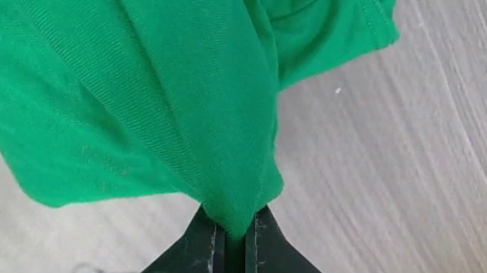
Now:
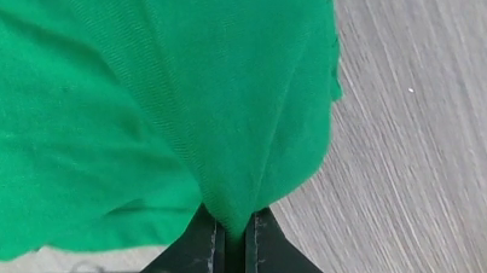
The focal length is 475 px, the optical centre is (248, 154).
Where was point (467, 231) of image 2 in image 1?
[408, 216]
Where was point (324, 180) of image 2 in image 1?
hidden
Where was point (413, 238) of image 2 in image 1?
[355, 226]
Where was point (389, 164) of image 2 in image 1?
[323, 161]
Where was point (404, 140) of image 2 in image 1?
[336, 138]
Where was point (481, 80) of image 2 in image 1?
[409, 75]
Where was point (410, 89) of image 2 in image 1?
[337, 90]
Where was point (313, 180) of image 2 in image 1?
hidden
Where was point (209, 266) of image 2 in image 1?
on the gripper
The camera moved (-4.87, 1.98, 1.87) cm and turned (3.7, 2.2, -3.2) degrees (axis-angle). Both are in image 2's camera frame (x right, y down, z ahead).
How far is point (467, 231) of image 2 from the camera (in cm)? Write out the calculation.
In image 1: (408, 216)
Lens distortion: small
With the camera's turn undone = (408, 216) rotated by (-3.7, -2.2, 3.2) degrees = (385, 255)
Parallax in x = 385 - 467 = -82 px
Pixels from centre = 385 - 248 = 137 px
Depth = (focal length * move right - pixels from centre * move ahead) / parallax = (475 * (-4.87) - 137 * 1.87) / (-82) = (-2313.25 - 256.19) / (-82) = -2569.44 / (-82) = 31.3 cm
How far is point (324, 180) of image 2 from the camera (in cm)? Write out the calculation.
In image 1: hidden, so can't triangulate
Estimated depth ~ 27.1 cm
